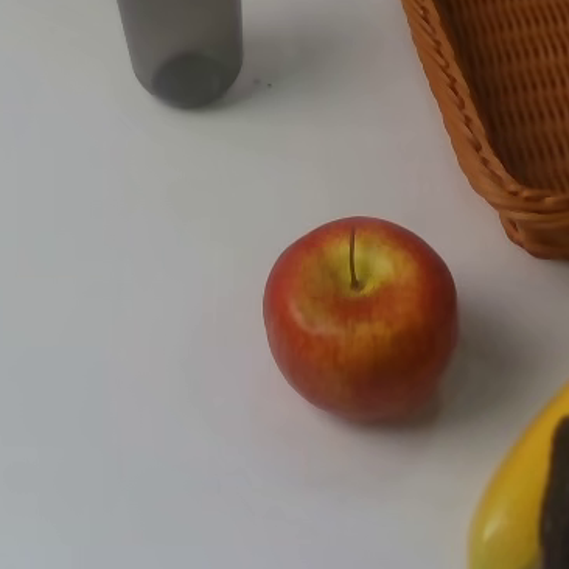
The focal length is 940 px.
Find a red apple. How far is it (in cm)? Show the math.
Pixel: (359, 293)
Edges: (360, 218), (360, 420)
Span in the image = 420 - 218 = 202 px
True span ~ 8.5 cm
Distance from the camera = focal length * true span / span in the image = 940 * 8.5 / 202 = 39.6 cm
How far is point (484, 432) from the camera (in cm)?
41.6
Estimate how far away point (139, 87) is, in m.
0.569
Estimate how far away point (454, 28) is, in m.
0.573
